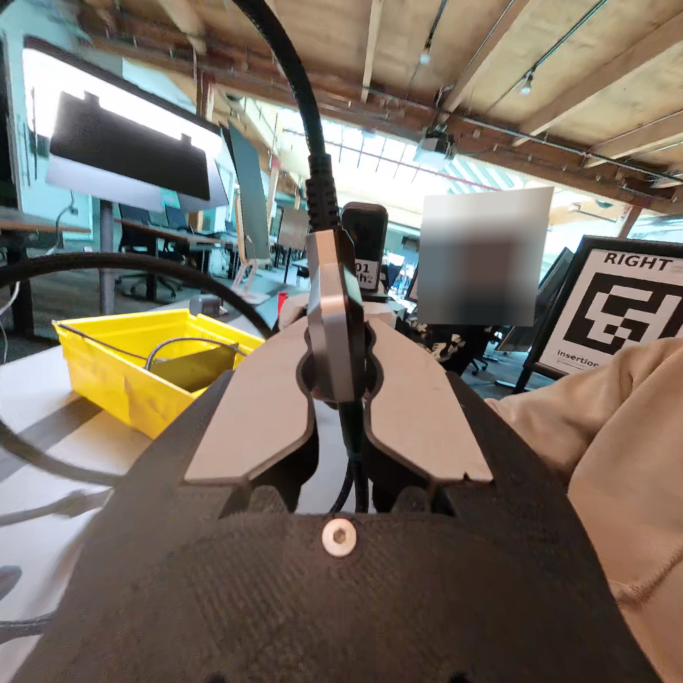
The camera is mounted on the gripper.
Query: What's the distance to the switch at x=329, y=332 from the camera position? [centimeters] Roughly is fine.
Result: 10 centimeters
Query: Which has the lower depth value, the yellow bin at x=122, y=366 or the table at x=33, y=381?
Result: the yellow bin
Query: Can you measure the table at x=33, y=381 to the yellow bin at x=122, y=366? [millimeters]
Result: 209 millimeters
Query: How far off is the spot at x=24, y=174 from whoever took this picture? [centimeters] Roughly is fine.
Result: 381 centimeters
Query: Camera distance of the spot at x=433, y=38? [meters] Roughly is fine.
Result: 3.21 meters
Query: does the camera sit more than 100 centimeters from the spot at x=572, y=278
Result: no
